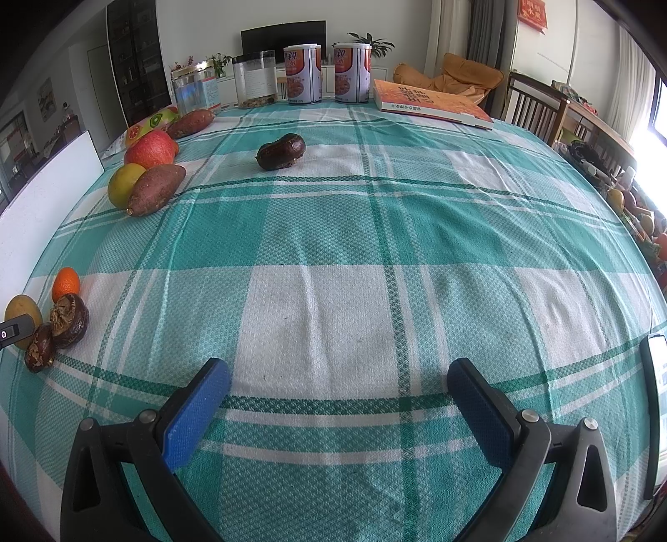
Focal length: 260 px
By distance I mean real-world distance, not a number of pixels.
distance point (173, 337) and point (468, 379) Close to 142 millimetres.
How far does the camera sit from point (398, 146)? Estimated at 245 millimetres.
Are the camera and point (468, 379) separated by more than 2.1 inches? Yes.
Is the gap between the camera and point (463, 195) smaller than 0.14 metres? No.
